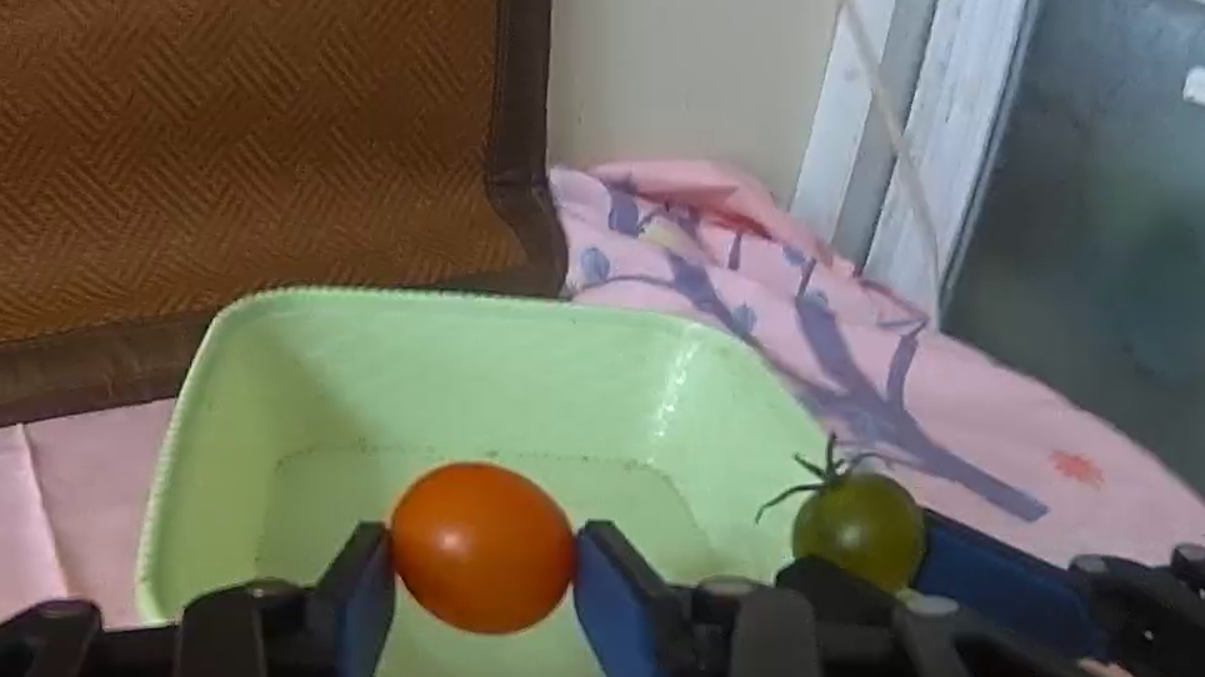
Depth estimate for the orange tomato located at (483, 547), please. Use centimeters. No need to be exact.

13 centimeters

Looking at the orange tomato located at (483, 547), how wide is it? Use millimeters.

27 millimeters

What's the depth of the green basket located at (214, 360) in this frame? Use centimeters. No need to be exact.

25 centimeters

